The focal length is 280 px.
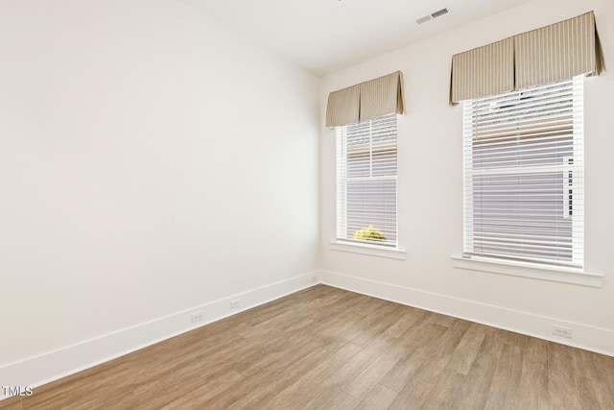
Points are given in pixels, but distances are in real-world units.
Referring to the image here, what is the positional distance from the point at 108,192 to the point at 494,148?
355cm

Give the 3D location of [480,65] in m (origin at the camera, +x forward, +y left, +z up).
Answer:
(2.82, -1.74, 1.39)

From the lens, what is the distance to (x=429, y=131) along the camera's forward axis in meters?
3.22

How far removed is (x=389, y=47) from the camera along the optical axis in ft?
11.2

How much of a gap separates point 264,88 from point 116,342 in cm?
296

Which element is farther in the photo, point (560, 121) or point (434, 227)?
point (434, 227)

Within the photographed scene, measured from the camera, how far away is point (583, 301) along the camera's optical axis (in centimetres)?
238

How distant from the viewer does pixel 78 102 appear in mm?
2088

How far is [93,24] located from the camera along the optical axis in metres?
2.15

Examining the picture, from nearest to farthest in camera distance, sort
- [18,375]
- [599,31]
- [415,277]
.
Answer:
[18,375] < [599,31] < [415,277]

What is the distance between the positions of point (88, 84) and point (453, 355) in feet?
11.6

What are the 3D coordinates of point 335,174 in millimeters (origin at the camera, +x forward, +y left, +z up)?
(4109, -413, 448)

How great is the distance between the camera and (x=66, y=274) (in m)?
2.05

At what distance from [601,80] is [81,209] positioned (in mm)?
4240

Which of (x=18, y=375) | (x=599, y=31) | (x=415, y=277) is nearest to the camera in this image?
(x=18, y=375)

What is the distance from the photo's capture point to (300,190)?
13.0ft

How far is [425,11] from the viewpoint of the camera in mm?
2730

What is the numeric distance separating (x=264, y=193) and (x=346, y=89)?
1.86m

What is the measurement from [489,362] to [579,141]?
6.56 feet

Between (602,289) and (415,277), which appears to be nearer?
(602,289)

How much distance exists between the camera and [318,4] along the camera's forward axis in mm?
2654

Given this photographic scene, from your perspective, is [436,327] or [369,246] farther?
[369,246]

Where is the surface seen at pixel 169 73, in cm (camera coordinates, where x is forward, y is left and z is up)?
(258, 126, 121)
